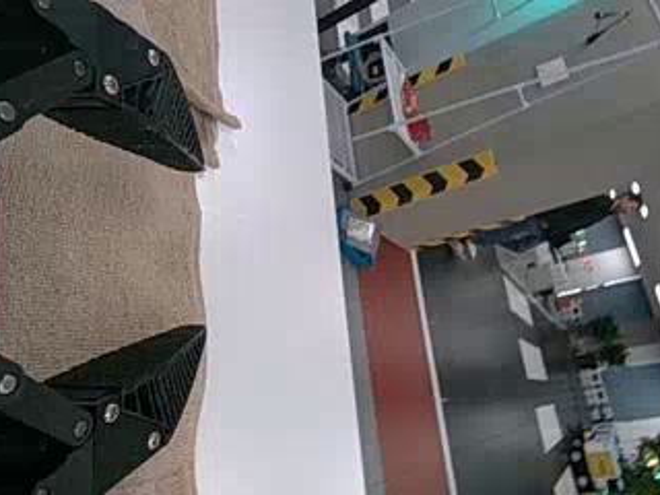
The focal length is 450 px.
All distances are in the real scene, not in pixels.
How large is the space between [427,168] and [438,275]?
154.8 cm

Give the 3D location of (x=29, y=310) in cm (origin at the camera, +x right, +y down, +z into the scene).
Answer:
(-12.8, 2.7, 20.1)

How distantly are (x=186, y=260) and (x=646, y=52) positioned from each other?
227.4 centimetres

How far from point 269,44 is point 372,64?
7.900ft

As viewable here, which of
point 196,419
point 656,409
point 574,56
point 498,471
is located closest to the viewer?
point 196,419

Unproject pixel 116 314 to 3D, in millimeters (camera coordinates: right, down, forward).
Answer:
(-106, 33, 232)

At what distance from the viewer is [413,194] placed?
2.325m

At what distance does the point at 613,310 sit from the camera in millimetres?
12454

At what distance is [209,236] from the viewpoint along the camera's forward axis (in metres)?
0.323

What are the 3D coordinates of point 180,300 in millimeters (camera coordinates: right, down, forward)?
(-85, 30, 265)

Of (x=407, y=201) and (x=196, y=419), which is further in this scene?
(x=407, y=201)

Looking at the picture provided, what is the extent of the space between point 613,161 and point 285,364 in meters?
2.392

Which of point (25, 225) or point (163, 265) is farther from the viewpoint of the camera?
point (163, 265)

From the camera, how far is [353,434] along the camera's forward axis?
401mm

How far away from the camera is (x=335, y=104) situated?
249.2 cm

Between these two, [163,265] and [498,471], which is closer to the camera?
[163,265]

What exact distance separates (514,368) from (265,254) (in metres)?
5.676

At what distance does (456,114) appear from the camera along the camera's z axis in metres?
2.228

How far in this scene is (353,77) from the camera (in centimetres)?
273.1

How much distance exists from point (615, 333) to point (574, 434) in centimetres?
521.6

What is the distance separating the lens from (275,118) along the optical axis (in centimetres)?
44.4

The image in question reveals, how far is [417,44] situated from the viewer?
2509 mm

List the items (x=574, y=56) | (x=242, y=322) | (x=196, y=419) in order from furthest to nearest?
(x=574, y=56) > (x=242, y=322) > (x=196, y=419)
